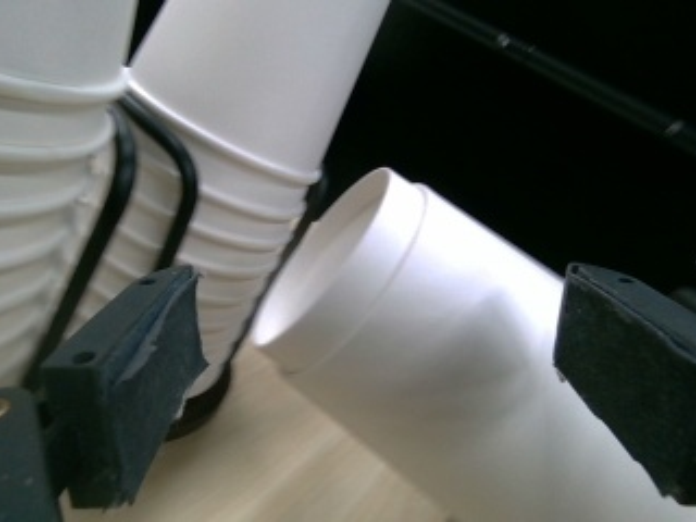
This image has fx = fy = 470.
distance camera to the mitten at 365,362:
Not in frame
